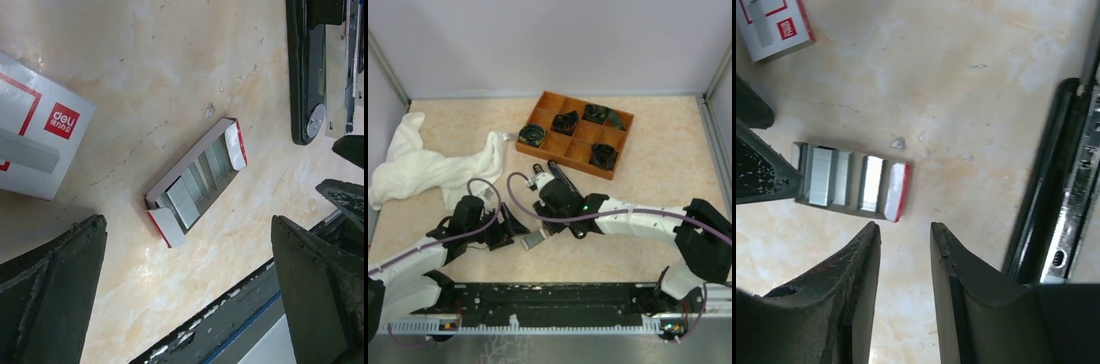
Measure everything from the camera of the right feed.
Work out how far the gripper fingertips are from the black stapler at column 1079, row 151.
about 9.3 centimetres
